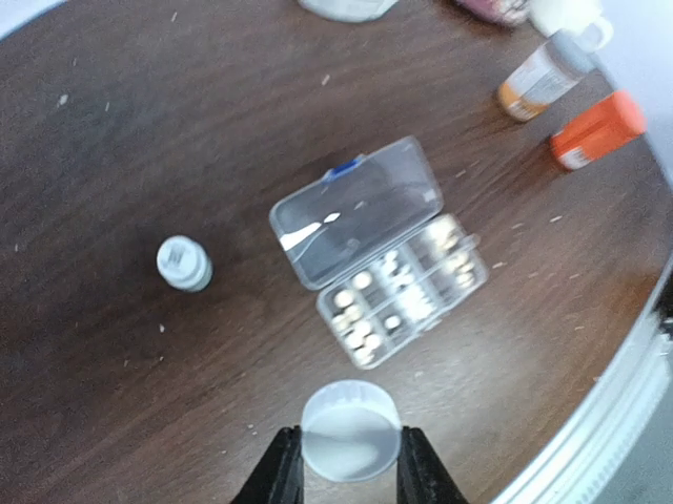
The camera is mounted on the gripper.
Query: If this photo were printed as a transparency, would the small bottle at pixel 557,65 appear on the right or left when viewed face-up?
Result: right
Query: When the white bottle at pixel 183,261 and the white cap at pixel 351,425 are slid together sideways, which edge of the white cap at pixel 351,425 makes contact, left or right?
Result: left
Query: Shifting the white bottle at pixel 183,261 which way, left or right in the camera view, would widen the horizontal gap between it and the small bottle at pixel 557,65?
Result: left
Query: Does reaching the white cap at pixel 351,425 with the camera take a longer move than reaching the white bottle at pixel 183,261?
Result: no
